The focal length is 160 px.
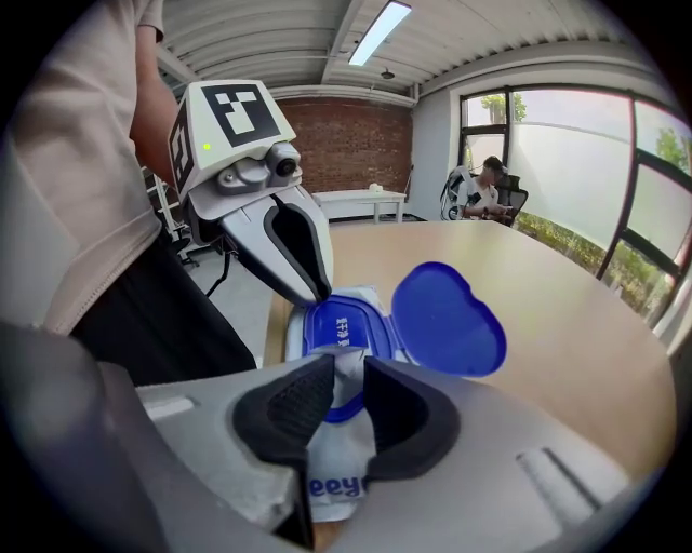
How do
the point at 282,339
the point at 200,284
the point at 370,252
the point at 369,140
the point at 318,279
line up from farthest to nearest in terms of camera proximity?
the point at 369,140, the point at 200,284, the point at 370,252, the point at 282,339, the point at 318,279

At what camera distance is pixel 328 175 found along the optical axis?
10.135 ft

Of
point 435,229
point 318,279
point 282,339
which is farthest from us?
point 435,229

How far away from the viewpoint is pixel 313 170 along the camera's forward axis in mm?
2958

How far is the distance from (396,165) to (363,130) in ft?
3.56

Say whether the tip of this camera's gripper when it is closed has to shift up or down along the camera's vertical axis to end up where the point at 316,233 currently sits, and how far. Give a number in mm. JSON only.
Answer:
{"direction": "up", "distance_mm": 96}

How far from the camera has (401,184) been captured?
354.8 cm

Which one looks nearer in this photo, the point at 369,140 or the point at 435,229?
the point at 435,229

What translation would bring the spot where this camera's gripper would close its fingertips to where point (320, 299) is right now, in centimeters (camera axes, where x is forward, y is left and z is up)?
(4.9, 1.9, 2.9)

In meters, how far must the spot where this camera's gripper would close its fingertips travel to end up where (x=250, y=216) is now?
0.13

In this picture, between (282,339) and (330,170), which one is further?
(330,170)

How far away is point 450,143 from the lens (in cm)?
216.7

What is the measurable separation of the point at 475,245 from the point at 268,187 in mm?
532

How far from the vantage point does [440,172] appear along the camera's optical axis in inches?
104.20

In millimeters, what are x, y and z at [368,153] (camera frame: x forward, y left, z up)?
(3021, -449, 2622)

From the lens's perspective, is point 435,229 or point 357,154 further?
point 357,154

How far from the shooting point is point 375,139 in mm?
2876

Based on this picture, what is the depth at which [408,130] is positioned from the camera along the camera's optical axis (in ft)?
9.36

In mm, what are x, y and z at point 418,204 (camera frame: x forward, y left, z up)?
(3509, -1703, 1679)

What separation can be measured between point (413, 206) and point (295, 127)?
3163 millimetres

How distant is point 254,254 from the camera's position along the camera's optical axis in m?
0.12

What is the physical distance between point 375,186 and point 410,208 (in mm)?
2683

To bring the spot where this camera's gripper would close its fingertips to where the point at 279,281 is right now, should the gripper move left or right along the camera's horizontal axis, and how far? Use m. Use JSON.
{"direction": "left", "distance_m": 0.051}

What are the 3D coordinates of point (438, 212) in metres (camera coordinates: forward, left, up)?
(3.013, -1.900, 1.315)

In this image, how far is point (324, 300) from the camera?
16.3 centimetres

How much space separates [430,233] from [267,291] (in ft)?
6.09

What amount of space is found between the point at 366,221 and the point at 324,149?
181.0cm
